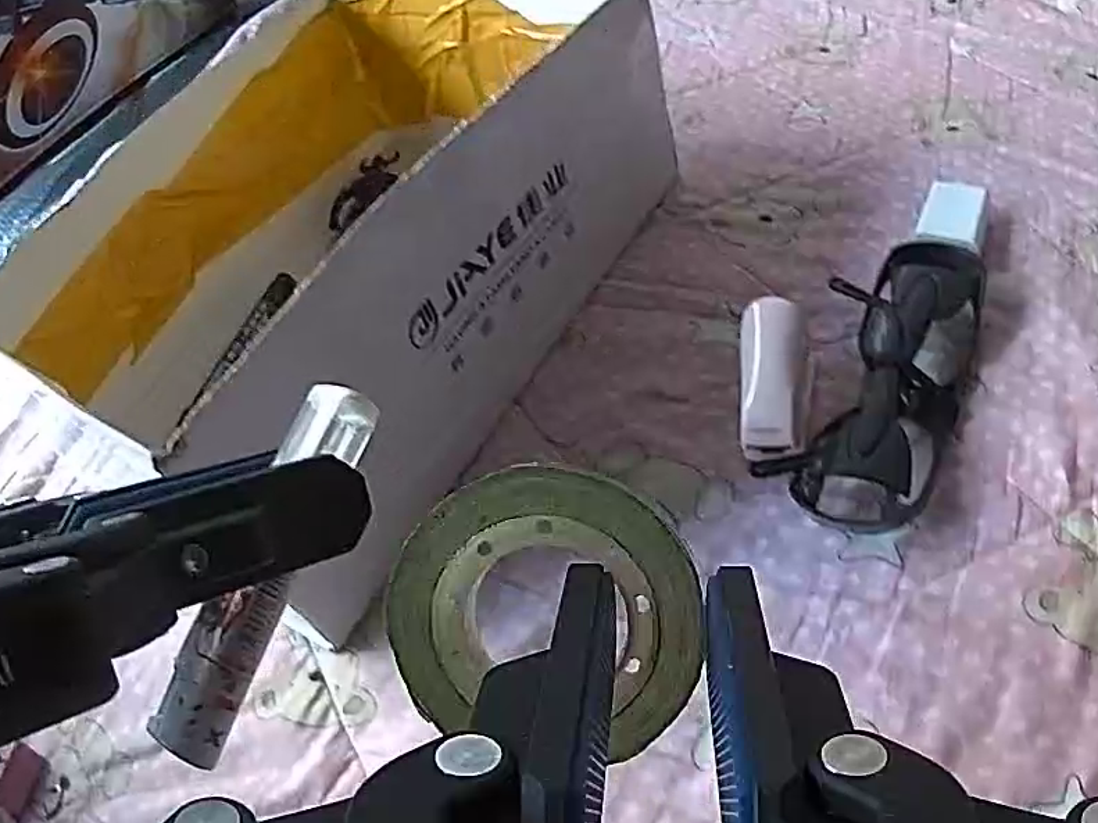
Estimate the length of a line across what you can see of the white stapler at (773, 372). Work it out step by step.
Real size: about 6.1 cm
Endpoints: (773, 296), (773, 457)
Size in pixels = 457 - 296 = 161 px
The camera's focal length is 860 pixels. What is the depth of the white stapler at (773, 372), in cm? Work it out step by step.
Depth = focal length * real size / size in pixels = 860 * 6.1 / 161 = 32.6 cm
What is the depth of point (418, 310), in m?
0.29
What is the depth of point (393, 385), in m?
0.29
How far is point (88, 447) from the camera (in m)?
0.40
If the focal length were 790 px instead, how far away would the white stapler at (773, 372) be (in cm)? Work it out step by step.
Depth = focal length * real size / size in pixels = 790 * 6.1 / 161 = 29.9 cm
